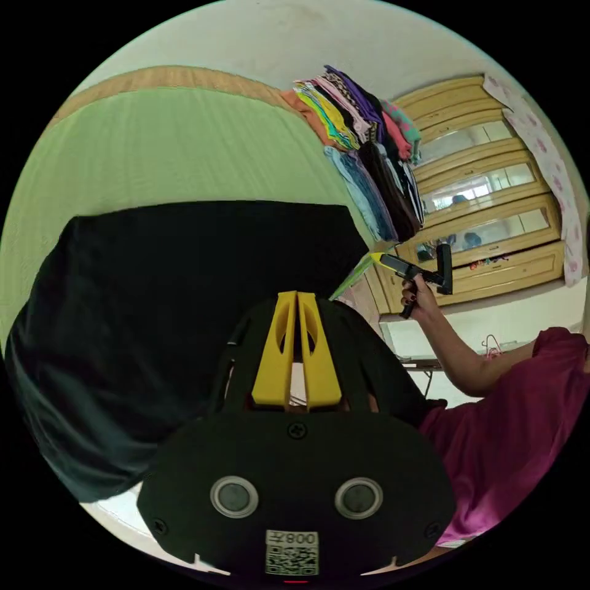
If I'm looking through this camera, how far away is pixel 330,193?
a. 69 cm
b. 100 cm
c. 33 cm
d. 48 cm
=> a
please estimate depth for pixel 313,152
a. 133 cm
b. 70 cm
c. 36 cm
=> b
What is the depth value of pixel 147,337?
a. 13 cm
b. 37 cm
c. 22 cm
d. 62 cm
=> c
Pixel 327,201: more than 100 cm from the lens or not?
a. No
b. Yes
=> a
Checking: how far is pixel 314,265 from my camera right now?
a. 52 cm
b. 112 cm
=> a
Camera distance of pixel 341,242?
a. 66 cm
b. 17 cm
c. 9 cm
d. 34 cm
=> a
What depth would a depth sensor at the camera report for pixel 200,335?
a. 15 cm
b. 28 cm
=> b
